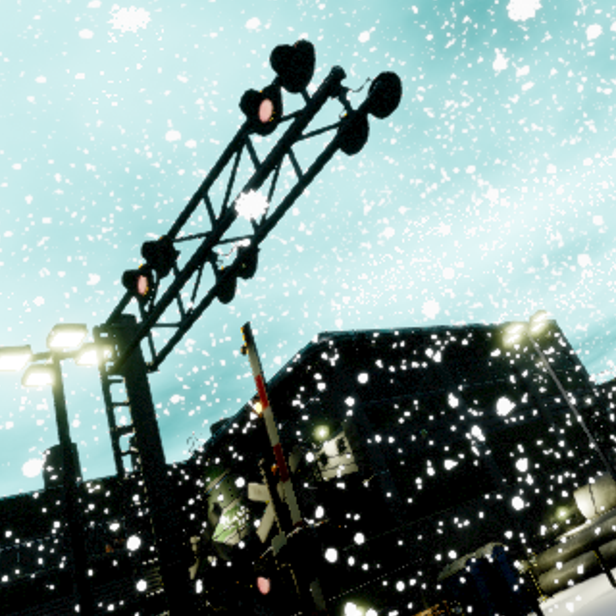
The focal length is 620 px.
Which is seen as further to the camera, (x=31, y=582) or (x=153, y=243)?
(x=31, y=582)

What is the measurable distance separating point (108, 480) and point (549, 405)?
28604 millimetres

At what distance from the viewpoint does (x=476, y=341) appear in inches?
1653

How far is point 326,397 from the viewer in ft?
112

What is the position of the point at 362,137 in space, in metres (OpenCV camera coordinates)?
(0.84, -2.58, 8.89)

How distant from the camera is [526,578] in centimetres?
3292

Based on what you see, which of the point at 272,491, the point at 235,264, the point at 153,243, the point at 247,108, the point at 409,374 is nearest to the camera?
the point at 247,108

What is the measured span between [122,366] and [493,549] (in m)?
22.9

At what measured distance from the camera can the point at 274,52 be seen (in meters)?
7.47

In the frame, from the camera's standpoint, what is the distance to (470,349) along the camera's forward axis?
41110 millimetres

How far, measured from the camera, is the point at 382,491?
100 feet

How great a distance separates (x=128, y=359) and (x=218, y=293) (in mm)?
2638

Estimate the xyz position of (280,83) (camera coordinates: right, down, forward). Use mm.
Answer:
(-394, -3244, 8480)

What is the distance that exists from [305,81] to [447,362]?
109 feet

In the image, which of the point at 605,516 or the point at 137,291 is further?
the point at 605,516

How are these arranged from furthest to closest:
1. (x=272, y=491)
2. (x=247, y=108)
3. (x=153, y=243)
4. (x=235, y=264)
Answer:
(x=272, y=491)
(x=235, y=264)
(x=153, y=243)
(x=247, y=108)

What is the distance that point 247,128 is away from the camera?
9.09 meters

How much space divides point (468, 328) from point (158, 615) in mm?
23345

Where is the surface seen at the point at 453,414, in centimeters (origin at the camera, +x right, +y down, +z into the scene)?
(849, 580, 3656)

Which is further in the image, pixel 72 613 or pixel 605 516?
pixel 72 613

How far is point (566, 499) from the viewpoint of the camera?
3798 cm

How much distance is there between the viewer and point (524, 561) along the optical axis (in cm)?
3360

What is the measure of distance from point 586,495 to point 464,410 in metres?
8.12
